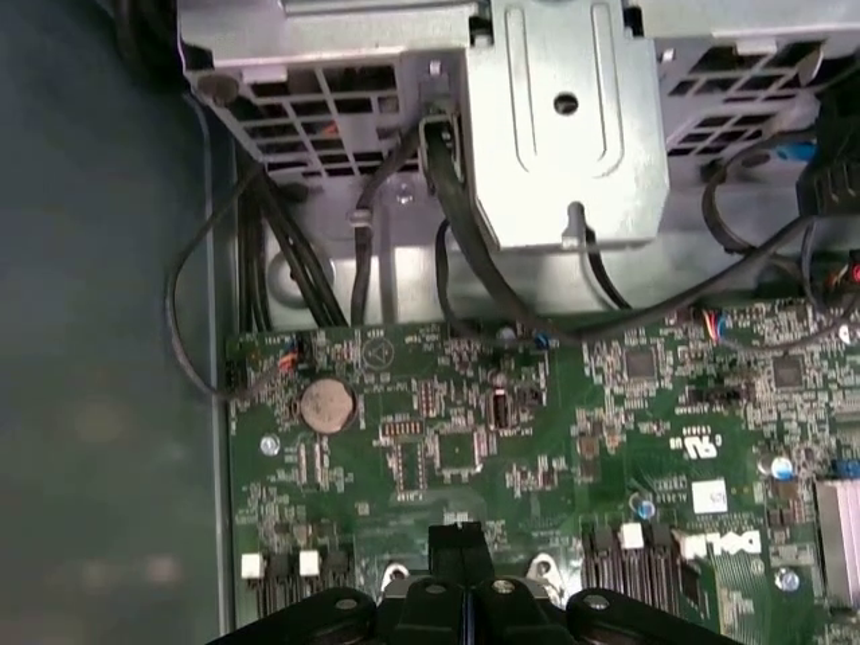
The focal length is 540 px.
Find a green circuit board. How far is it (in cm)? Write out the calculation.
Location: (655, 433)
Endpoints: (230, 478), (824, 478)
Size in pixels = 824 - 230 = 594 px
Real size: about 23.0 cm
Depth = focal length * real size / size in pixels = 540 * 23.0 / 594 = 20.9 cm
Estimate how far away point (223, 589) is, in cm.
19.6
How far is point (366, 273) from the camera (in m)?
0.226
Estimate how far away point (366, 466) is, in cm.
20.6
